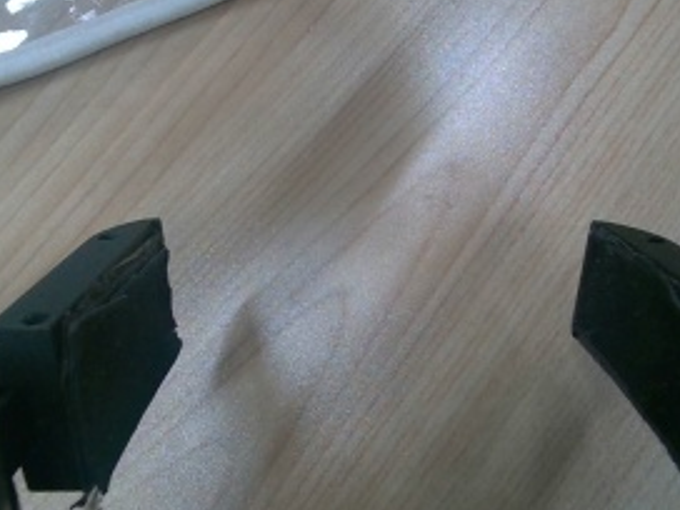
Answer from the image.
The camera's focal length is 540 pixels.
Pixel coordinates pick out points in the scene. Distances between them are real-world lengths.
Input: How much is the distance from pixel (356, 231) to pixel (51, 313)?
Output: It comes to 2.8 inches.
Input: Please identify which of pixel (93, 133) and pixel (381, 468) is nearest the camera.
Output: Pixel (381, 468), it seems.
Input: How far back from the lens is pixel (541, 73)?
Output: 5.2 inches.
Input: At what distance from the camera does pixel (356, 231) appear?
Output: Estimated at 4.9 inches.
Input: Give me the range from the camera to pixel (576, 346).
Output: I'd say 4.4 inches.
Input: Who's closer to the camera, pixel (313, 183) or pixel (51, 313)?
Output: Pixel (51, 313) is the nearer one.
